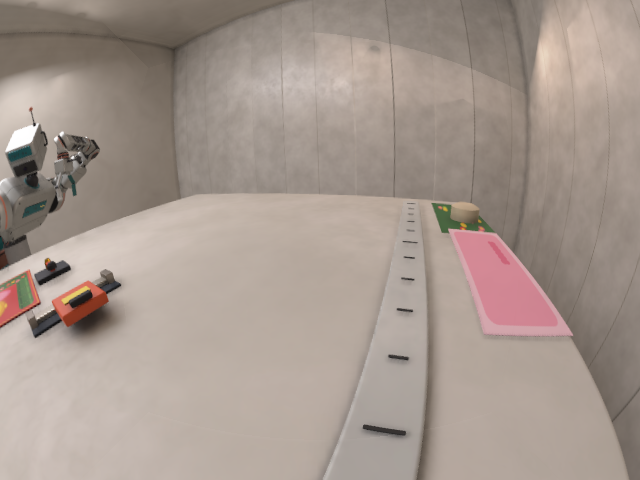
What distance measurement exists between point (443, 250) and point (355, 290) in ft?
0.787

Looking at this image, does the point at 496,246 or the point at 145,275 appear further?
the point at 496,246

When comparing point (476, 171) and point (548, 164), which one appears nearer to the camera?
point (548, 164)

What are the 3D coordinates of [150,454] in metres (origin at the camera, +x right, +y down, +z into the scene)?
(-0.130, 0.165, 0.114)

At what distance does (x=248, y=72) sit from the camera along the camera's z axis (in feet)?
6.158

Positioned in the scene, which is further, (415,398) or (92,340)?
(92,340)

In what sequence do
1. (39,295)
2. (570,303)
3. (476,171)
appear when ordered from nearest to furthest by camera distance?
(39,295), (570,303), (476,171)

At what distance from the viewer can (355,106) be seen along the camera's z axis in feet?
5.617

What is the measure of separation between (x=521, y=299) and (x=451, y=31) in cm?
199.5

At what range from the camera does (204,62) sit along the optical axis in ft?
6.464

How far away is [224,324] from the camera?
284 mm

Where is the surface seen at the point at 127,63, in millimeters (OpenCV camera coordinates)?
(-1890, -1733, 1551)

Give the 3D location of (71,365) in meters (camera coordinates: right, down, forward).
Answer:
(-0.297, 0.150, 0.172)

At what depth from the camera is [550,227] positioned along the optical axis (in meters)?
1.077

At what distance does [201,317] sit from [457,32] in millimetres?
2203

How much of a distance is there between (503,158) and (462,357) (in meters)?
1.857

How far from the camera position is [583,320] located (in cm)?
65.8

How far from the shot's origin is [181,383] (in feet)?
0.627

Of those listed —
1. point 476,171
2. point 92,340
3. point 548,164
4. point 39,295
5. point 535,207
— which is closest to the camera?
point 92,340

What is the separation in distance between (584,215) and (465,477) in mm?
1352

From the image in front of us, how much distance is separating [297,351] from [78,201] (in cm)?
240.6

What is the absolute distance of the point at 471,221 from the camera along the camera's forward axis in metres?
0.644

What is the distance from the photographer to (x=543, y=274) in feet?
3.678
